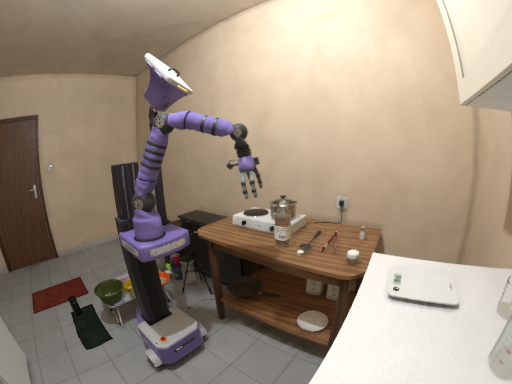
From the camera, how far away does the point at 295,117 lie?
1.616 meters

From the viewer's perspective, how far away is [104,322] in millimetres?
1339

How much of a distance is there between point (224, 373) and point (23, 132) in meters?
3.586

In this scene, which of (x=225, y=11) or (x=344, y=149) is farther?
(x=225, y=11)

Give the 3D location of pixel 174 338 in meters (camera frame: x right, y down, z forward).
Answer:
(-0.484, 0.870, 1.061)

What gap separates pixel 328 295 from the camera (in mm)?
1438

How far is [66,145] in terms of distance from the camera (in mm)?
2344

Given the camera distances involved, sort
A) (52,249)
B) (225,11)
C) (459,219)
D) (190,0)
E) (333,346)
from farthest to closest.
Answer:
(52,249)
(225,11)
(190,0)
(459,219)
(333,346)

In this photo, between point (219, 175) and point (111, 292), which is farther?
point (219, 175)

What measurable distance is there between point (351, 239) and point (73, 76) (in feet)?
13.069

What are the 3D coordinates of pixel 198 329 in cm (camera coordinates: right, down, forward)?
(-36.3, 86.7, 118.7)

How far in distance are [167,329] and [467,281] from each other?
1.517 metres

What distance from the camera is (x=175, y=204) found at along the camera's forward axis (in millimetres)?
2821

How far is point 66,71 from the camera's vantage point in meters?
2.041

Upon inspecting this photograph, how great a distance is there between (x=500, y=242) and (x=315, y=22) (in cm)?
182.9

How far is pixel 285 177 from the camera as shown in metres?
1.768

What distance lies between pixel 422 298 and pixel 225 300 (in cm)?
137.8

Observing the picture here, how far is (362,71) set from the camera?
4.067 ft

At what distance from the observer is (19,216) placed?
1783 mm

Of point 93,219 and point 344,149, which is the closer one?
point 344,149

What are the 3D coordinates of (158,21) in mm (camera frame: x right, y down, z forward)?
(-986, -1725, 1633)

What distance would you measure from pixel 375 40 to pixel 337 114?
630 millimetres

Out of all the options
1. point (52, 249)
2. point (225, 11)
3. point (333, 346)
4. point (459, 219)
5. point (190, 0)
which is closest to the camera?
point (333, 346)
